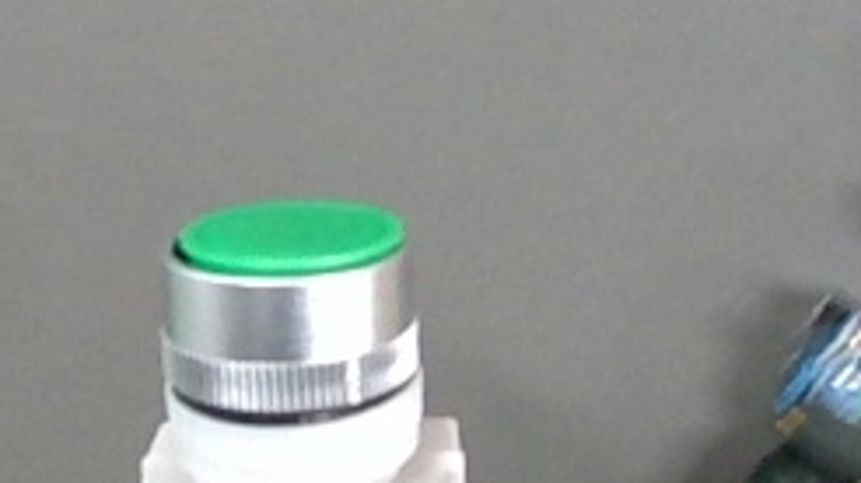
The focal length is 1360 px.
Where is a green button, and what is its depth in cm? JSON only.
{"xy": [267, 239], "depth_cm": 14.5}
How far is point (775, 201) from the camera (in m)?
0.373
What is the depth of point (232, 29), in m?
0.375
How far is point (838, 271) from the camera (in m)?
0.375
